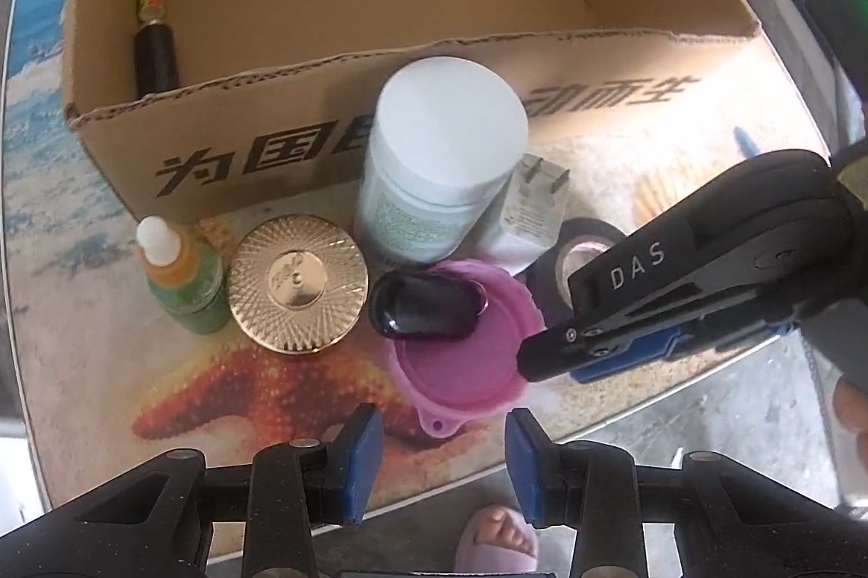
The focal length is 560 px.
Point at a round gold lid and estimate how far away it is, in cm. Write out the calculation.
Location: (299, 283)
Opposite edges: (228, 284), (367, 284)
Size in pixels = 367 - 228 = 139 px
Physical size ~ 5.5 cm
Distance from the camera = focal length * physical size / size in pixels = 560 * 5.5 / 139 = 22.2 cm
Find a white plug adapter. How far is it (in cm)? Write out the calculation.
Location: (533, 205)
Opposite edges: (495, 263), (560, 166)
Size in pixels = sqrt((560 - 495)**2 + (263 - 166)**2) = 117 px
Physical size ~ 5.4 cm
Distance from the camera = focal length * physical size / size in pixels = 560 * 5.4 / 117 = 25.8 cm
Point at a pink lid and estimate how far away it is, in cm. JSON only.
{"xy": [466, 350], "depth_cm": 25.4}
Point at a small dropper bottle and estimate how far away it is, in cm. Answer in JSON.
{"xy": [183, 283], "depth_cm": 18.1}
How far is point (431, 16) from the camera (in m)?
0.31
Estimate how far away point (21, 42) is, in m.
0.25
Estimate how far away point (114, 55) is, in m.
0.20
